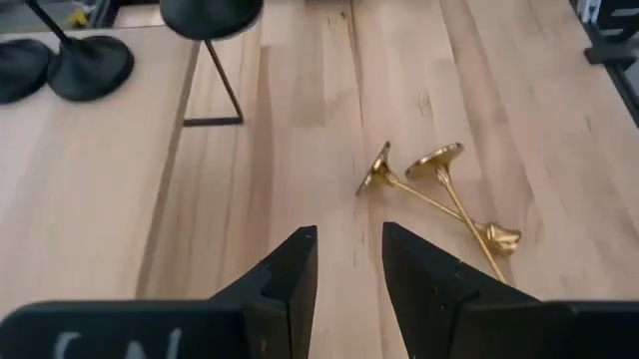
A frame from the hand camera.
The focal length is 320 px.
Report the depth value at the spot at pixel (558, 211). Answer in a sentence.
From the lens, the spot at pixel (558, 211) is about 34.7 centimeters away.
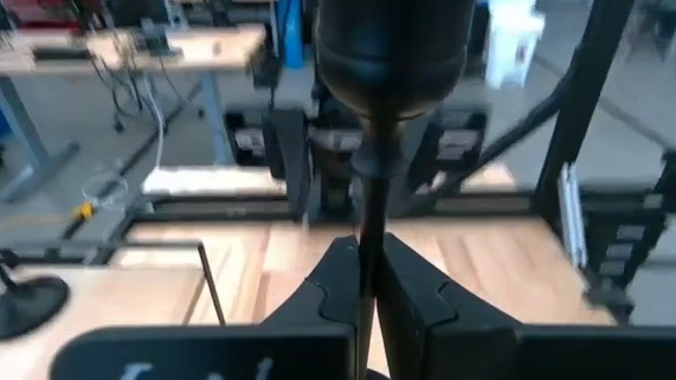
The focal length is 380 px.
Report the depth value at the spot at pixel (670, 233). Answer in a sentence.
From the lens, the spot at pixel (670, 233) is about 183.6 centimeters away.
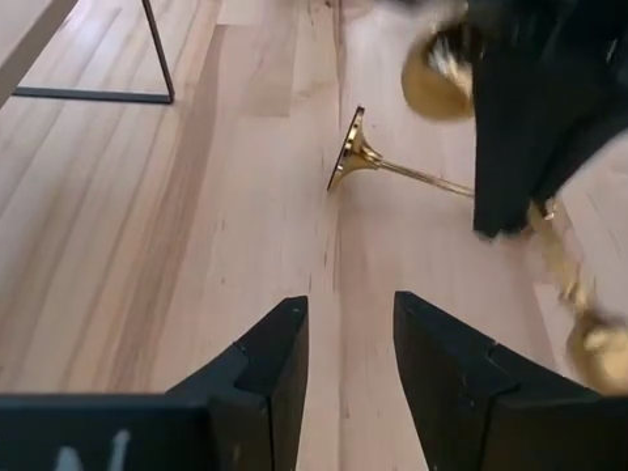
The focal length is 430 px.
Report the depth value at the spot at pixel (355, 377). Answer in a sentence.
From the lens, the spot at pixel (355, 377) is about 25.5 centimeters away.
